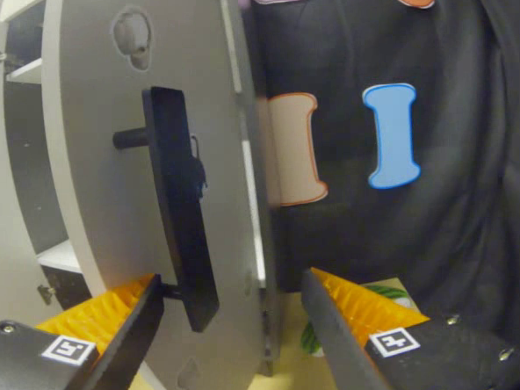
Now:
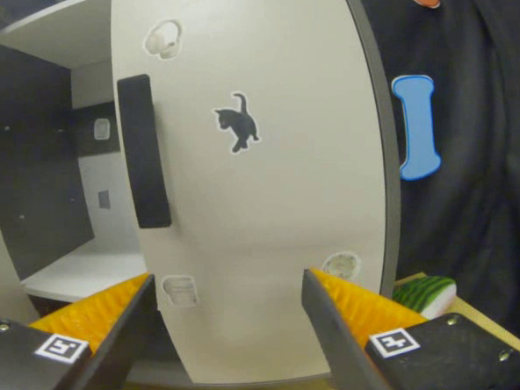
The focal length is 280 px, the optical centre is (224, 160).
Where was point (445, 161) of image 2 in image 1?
[425, 170]
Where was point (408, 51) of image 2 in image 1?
[388, 57]
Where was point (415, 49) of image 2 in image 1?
[397, 55]
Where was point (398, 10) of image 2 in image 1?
[378, 13]
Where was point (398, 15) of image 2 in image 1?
[378, 18]
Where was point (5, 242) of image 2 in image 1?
[24, 227]
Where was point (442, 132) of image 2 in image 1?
[424, 141]
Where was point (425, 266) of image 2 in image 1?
[399, 274]
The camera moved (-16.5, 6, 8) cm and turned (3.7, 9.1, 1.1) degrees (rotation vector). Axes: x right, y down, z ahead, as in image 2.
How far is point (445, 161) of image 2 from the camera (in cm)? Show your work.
Same point in image 1: (425, 170)
Lens distortion: too large to triangulate
Estimated depth ≈ 55.6 cm
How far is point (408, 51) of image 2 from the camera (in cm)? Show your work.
Same point in image 1: (388, 57)
Lens distortion: too large to triangulate
Estimated depth ≈ 54.7 cm
